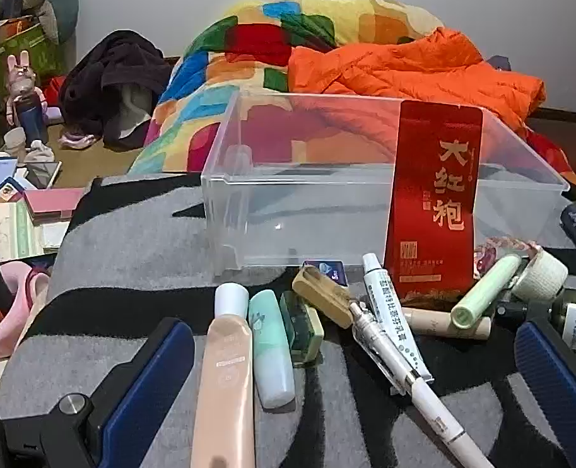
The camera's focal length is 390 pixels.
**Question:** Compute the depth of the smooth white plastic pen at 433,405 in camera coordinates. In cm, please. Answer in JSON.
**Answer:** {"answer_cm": 16.3}

